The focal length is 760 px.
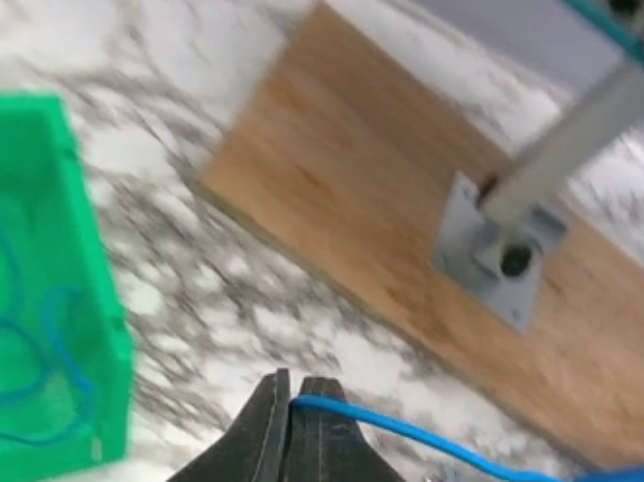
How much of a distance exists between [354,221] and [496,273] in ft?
0.394

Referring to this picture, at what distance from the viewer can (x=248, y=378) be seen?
46.0 centimetres

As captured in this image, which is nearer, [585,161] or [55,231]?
[55,231]

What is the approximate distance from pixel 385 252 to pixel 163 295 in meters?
0.168

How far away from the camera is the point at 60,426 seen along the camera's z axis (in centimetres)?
38.8

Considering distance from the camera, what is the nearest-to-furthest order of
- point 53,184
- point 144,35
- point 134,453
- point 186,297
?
point 53,184 → point 134,453 → point 186,297 → point 144,35

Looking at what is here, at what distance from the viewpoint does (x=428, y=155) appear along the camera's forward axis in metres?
0.611

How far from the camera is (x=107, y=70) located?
1.653 feet

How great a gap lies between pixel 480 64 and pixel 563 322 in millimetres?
263

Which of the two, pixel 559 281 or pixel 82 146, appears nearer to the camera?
pixel 82 146

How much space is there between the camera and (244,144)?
0.519 meters

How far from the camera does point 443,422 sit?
1.712 ft

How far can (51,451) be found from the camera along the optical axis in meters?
0.344

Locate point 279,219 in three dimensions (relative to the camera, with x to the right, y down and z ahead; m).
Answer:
(-0.028, -0.013, 0.508)

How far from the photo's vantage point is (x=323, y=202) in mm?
534

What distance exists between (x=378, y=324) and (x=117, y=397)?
0.225 m

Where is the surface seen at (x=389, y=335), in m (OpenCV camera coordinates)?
(0.048, 0.067, 0.530)

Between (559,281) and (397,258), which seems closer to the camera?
(397,258)

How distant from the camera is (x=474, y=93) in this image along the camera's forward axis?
0.702 metres

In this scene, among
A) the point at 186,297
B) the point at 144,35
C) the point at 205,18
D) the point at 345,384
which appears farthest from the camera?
the point at 205,18

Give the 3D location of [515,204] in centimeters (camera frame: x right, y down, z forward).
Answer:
(13.5, -2.5, 52.9)

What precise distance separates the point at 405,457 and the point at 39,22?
1.201ft

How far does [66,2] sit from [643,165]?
592 millimetres
